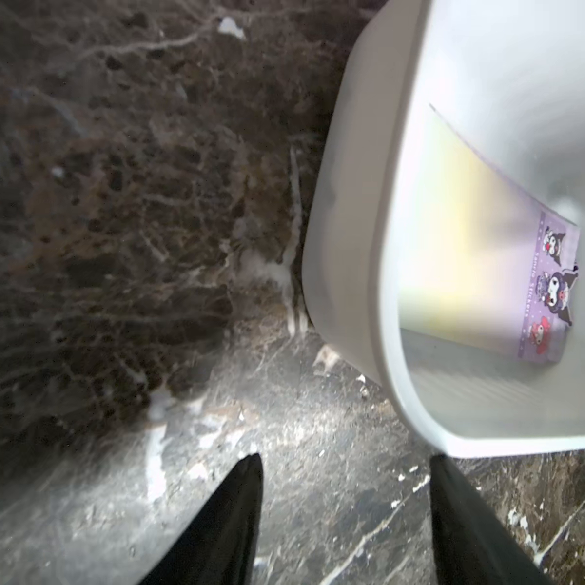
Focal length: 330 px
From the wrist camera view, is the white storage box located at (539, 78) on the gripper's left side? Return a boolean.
False
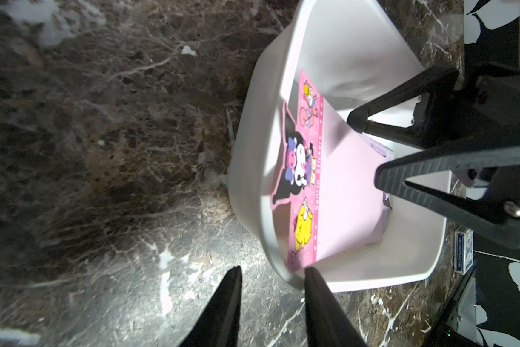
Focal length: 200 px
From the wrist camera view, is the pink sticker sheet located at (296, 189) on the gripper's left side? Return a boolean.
False
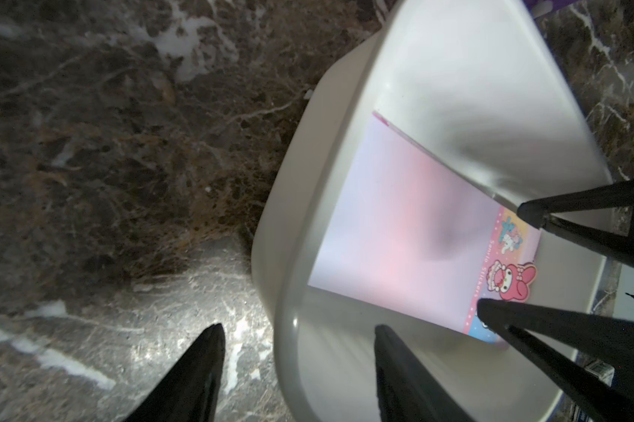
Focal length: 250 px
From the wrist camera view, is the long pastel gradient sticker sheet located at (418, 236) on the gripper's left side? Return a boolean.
False
